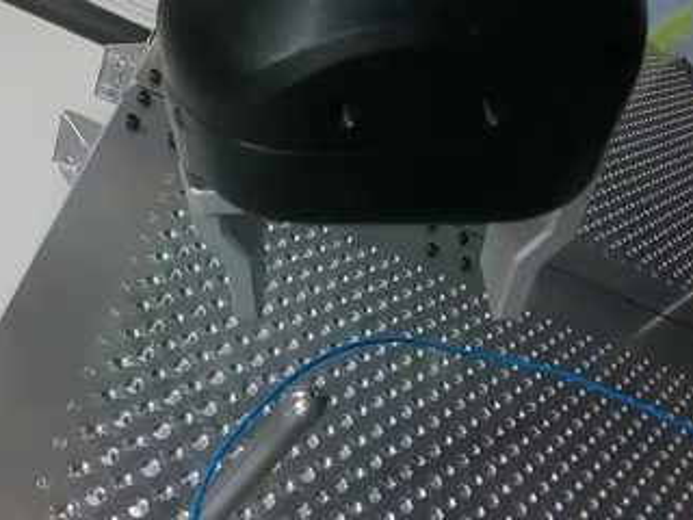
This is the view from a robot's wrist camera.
the upright post seen at <265, 449> camera distance: 20.4 centimetres
depth to the point at <624, 380>: 53.4 centimetres
measured depth of the point at <22, 248>: 36.3 centimetres
the point at <471, 280> to the upright post seen at <265, 449> straight line: 34.4 centimetres
depth at the point at <471, 280>: 52.2 centimetres
viewer distance to the point at <269, 354>: 39.0 centimetres
the point at <429, 414> z-depth: 41.6 centimetres
